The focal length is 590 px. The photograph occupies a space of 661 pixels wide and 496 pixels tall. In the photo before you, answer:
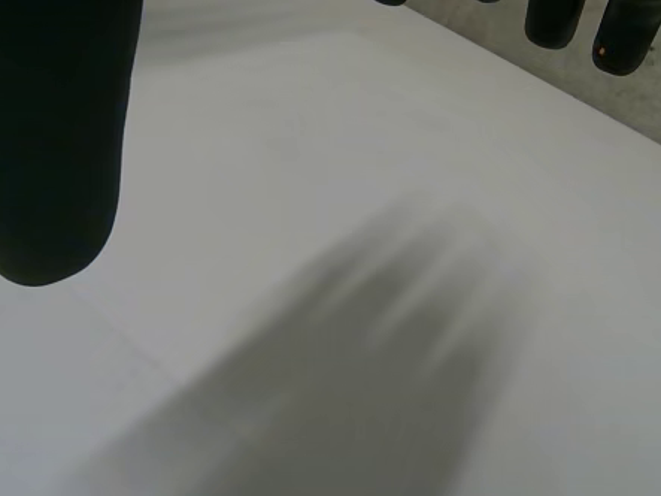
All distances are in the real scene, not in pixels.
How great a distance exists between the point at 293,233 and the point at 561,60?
1.487ft

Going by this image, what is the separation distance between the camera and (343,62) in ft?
1.524

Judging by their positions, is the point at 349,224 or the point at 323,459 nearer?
the point at 323,459

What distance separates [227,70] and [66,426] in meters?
0.262

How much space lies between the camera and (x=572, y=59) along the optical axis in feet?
1.940

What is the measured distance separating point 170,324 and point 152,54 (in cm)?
22.0

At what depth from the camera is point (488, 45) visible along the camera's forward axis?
2.084 feet

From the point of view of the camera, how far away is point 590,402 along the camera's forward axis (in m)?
0.262

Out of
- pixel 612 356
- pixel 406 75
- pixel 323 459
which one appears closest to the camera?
pixel 323 459

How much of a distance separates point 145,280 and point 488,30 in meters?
0.529

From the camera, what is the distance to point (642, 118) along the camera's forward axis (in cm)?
57.6

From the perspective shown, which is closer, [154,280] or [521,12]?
[154,280]

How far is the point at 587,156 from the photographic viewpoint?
479mm

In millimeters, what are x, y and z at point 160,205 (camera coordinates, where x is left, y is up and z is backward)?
(77, 20, -271)

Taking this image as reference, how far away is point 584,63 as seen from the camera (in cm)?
58.6

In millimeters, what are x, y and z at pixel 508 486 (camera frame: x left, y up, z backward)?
(-66, -88, -221)

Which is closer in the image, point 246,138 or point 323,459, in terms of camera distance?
point 323,459

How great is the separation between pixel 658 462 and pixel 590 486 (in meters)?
0.044

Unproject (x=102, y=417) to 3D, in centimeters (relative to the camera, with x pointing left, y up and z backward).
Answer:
(7.2, -5.4, -19.7)

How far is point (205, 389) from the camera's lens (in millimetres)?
213

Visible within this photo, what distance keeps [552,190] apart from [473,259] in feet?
0.433

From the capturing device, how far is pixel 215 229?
270mm

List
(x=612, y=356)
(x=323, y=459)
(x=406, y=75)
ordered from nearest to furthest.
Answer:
(x=323, y=459), (x=612, y=356), (x=406, y=75)
